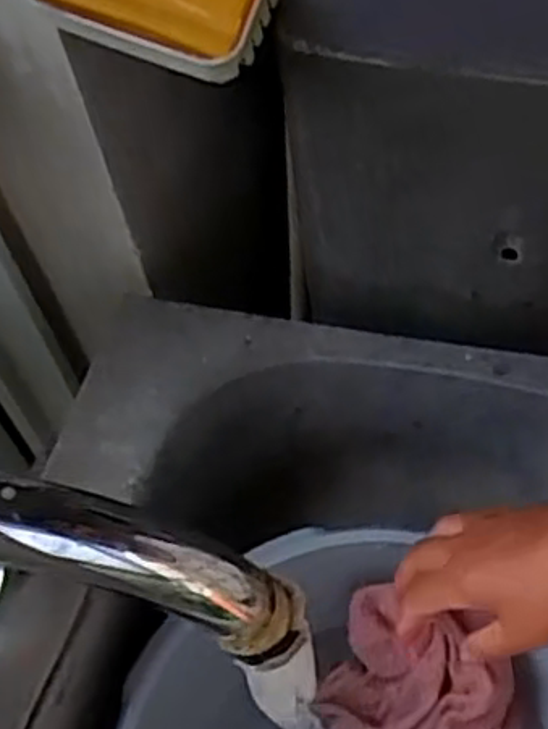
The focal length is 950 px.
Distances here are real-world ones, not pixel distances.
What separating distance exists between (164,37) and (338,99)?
4.39 inches

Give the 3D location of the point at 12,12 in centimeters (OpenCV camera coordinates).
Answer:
(-14.4, -19.7, 55.0)

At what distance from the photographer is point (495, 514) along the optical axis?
51.9 centimetres

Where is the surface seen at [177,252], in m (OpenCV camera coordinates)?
(-0.070, -0.083, 0.714)

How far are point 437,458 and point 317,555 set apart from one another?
0.142 meters

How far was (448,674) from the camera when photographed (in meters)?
0.581

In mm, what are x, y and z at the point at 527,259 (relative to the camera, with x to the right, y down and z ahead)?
(168, -70, 615)

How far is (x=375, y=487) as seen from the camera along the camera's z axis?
0.746m

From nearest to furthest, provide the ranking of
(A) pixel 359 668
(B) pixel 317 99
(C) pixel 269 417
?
(B) pixel 317 99 < (A) pixel 359 668 < (C) pixel 269 417

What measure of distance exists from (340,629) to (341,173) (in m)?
0.310

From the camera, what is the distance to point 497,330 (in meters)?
0.675

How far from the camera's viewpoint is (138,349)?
2.145 feet

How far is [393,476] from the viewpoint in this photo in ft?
2.398

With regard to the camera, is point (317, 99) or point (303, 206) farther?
point (303, 206)

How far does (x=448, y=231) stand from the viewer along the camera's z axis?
0.614 metres

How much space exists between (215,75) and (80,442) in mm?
258

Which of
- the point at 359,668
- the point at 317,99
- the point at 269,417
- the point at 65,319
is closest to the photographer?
the point at 317,99

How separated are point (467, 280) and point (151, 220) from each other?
22.7cm

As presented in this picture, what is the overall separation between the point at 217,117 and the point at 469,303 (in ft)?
0.699

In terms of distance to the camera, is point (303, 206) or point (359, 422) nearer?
point (303, 206)

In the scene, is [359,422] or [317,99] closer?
[317,99]

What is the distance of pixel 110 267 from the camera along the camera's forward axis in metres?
0.728

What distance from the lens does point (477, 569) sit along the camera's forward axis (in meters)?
0.494
